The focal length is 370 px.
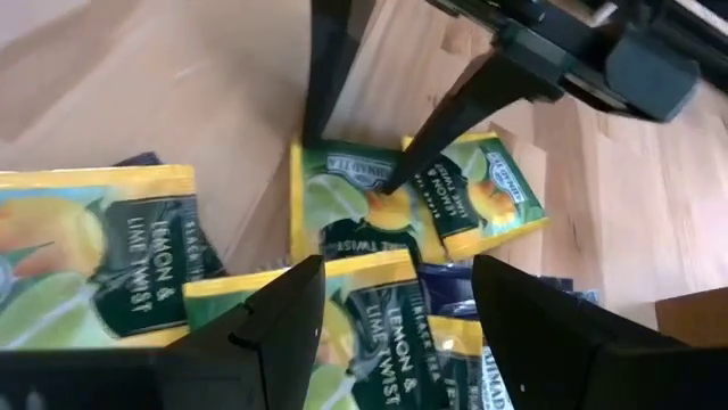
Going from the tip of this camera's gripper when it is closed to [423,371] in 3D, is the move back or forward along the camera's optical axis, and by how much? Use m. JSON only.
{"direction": "forward", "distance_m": 0.018}

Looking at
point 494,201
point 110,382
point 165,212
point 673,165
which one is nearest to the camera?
point 110,382

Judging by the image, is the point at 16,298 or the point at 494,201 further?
the point at 494,201

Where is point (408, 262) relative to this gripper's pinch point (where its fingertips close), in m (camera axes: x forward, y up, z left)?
(0.034, -0.003, -0.004)

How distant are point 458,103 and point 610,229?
6.11 inches

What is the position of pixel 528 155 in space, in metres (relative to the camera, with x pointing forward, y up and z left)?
(0.229, 0.031, -0.099)

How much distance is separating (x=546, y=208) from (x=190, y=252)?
0.616 ft

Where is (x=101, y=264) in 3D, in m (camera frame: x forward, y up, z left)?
(0.113, -0.018, 0.083)

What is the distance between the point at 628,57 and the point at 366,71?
12.6 centimetres

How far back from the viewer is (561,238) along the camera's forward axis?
20.9 cm

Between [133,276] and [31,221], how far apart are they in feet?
0.11

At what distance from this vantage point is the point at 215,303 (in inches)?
4.65

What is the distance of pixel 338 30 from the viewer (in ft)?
0.46

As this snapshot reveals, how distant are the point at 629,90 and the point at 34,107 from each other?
21.0 cm

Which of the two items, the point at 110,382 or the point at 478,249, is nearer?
the point at 110,382

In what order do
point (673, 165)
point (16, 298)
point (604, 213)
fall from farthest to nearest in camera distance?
1. point (673, 165)
2. point (604, 213)
3. point (16, 298)

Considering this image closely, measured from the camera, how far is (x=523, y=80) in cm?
12.7

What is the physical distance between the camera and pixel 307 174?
16.0cm

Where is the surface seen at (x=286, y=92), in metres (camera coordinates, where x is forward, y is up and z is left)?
(0.179, 0.055, 0.041)

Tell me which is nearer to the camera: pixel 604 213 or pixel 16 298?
pixel 16 298

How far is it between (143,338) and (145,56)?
12.0cm

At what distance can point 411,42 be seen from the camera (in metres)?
0.23

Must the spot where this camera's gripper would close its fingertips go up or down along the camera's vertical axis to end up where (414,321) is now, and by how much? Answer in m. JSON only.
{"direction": "down", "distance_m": 0.023}

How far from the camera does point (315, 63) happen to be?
0.483 feet

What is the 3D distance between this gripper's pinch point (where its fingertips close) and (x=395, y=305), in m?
0.03

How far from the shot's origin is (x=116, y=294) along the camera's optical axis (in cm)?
11.1

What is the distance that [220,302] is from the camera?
11.9 cm
